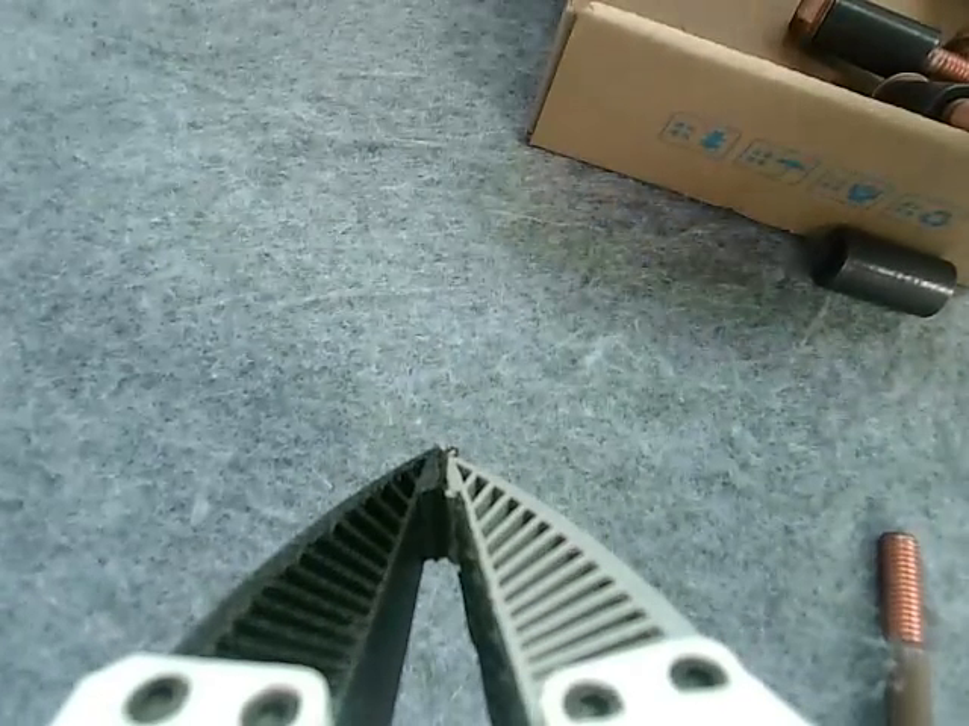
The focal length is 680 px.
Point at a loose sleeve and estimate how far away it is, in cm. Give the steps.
Pixel: (884, 273)
Edges: (869, 301), (889, 241)
Apparent size = sqrt((889 - 869)**2 + (301 - 241)**2) = 63 px
True size ~ 1.7 cm
Depth = focal length * true size / apparent size = 680 * 1.7 / 63 = 18.3 cm
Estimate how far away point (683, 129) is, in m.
0.180
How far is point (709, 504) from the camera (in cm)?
17.8
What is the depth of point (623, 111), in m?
0.180
